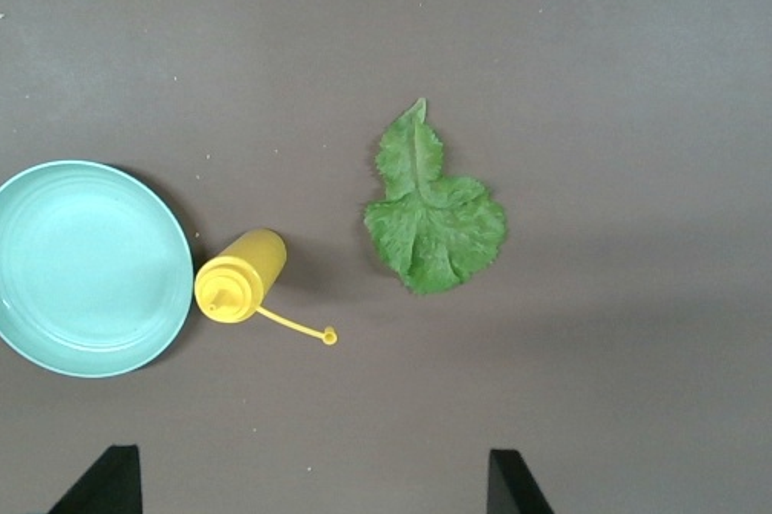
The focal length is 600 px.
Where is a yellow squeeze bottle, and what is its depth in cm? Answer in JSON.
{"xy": [235, 282], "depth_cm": 39.5}
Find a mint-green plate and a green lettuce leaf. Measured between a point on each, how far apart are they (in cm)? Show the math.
Mint-green plate: at (81, 259), depth ≈ 54.1 cm
Green lettuce leaf: at (438, 228), depth ≈ 53.2 cm
Offset in the image plane ≈ 32.7 cm
Depth offset = 54.1 - 53.2 = 0.9 cm
Distance = √(offset in the image plane² + depth offset²) = √(32.7² + 0.9²) = 32.7 cm
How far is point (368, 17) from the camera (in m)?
0.51
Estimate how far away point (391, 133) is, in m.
0.52
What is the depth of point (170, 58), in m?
0.51
